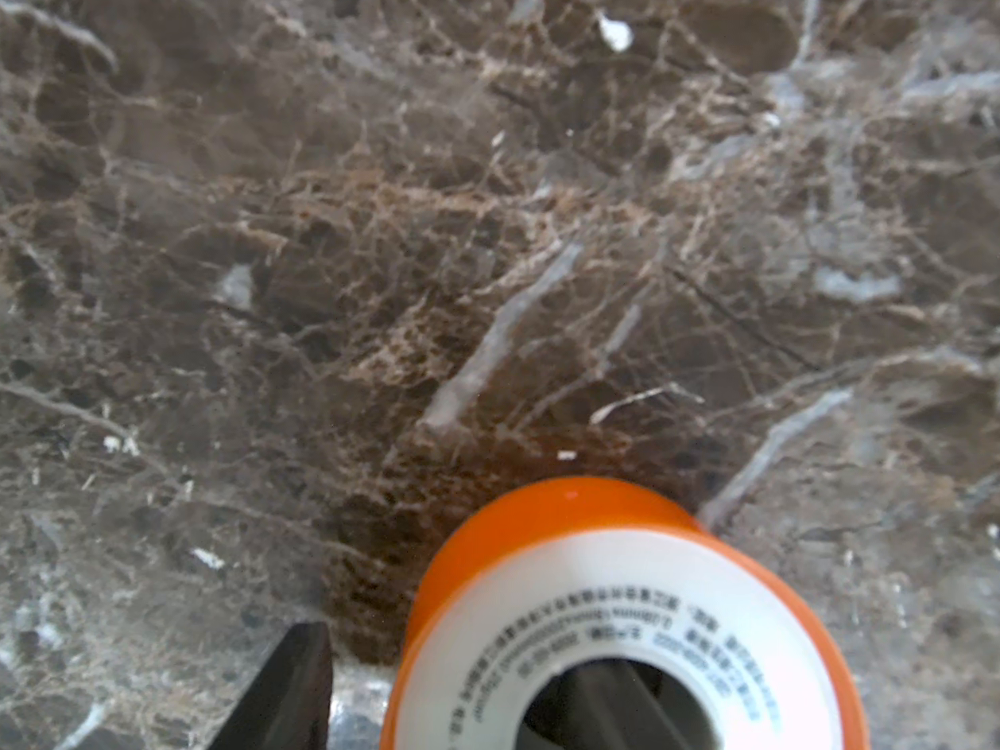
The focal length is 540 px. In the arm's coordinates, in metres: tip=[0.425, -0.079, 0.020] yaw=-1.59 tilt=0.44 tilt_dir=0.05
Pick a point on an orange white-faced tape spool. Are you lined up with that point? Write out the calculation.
Orange white-faced tape spool: at (618, 579)
Where the gripper would land: (442, 646)
Offset right in the picture ≈ 0.026 m
Offset up in the picture ≈ 0.018 m
Picture right, in the arm's axes = (cos(yaw), sin(yaw)) = (cos(-1.59), sin(-1.59)) = (-0.019, -1.000)
Picture up, in the arm's axes = (-sin(yaw), cos(yaw)) = (1.000, -0.019)
Move = offset right * picture right + offset up * picture up = 0.026 * (-0.019, -1.000) + 0.018 * (1.000, -0.019) = (0.018, -0.026) m
Goal = tip + move = (0.425, -0.079) + (0.018, -0.026) = (0.443, -0.105) m
Distance to move = sqrt(0.018^2 + (-0.026)^2) = 0.032 m
Lined up (within 0.02 m)? 0.032 >= 0.02, so no
